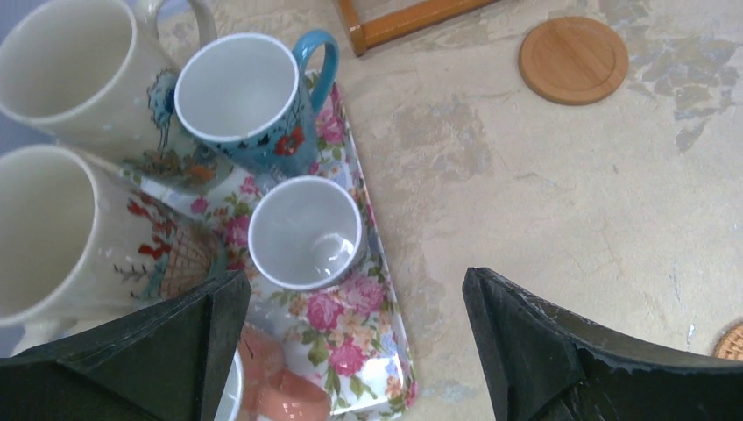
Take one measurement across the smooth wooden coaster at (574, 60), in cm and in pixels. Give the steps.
Actual size ≈ 9.0 cm
Edge pixels: (519, 60), (627, 60)
Size in pixels = 627 − 519 = 108 px
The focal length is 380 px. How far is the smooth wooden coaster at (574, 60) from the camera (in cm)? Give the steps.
Depth = focal length × actual size ÷ size in pixels = 380 × 9.0 ÷ 108 = 31.7 cm
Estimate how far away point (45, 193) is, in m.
0.213
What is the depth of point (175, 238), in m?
0.241
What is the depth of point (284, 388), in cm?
21.1
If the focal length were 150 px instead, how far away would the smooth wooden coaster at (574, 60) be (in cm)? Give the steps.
Depth = focal length × actual size ÷ size in pixels = 150 × 9.0 ÷ 108 = 12.5 cm
